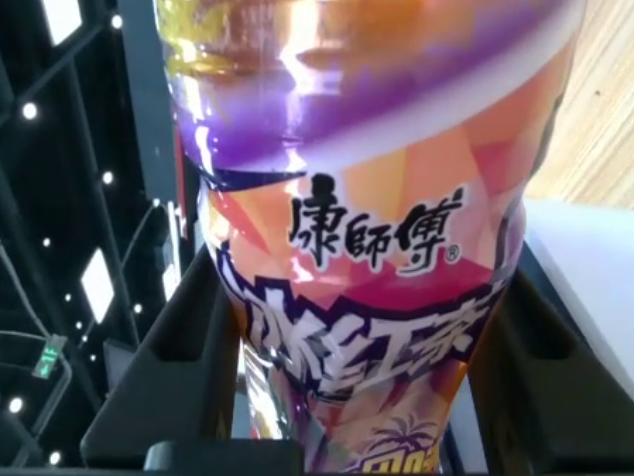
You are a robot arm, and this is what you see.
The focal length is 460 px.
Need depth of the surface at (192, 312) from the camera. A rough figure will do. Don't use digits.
Nine centimetres
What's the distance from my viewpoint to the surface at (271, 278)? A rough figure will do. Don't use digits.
Eight centimetres
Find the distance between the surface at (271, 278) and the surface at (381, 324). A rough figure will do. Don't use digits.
Two centimetres
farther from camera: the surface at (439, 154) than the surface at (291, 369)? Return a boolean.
False
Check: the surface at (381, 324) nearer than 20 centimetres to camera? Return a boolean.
True
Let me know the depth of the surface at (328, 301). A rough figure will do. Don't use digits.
Eight centimetres
